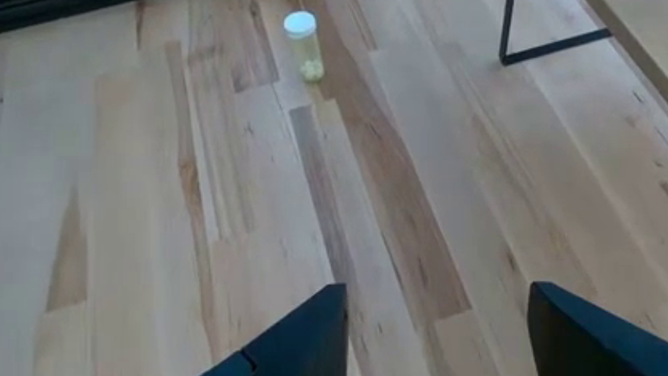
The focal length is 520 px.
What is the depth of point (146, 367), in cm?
35.7
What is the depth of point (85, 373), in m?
0.36
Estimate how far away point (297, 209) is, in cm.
41.6
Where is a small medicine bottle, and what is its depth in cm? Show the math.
Position in the image: (299, 21)
Endpoints: (297, 11), (309, 81)
Size in pixels = sqrt((309 - 297)^2 + (81 - 11)^2) = 71 px
Physical size: about 6.2 cm
Depth = focal length * physical size / size in pixels = 520 * 6.2 / 71 = 45.4 cm
